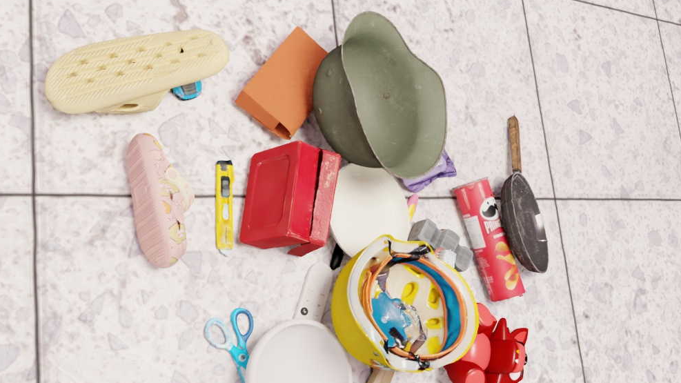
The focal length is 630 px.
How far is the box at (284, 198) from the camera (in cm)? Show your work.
Endpoints: (308, 144), (289, 254)
True span ~ 17.3 cm
Span in the image = sqrt((308 - 289)**2 + (254 - 144)**2) = 112 px
Distance = focal length * true span / span in the image = 630 * 17.3 / 112 = 97.3 cm
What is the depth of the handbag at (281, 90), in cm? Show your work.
Endpoints: (319, 45), (259, 122)
True span ~ 16.5 cm
Span in the image = sqrt((319 - 259)**2 + (122 - 45)**2) = 98 px
Distance = focal length * true span / span in the image = 630 * 16.5 / 98 = 106.1 cm
